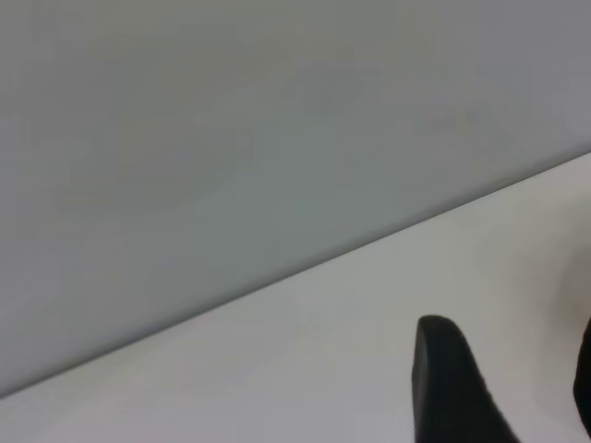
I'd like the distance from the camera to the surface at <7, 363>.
53 centimetres
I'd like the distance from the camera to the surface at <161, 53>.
38 centimetres
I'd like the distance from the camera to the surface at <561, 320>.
55 centimetres
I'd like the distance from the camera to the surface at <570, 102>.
62 centimetres
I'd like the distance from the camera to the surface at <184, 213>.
50 centimetres
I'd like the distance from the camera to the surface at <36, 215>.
43 centimetres
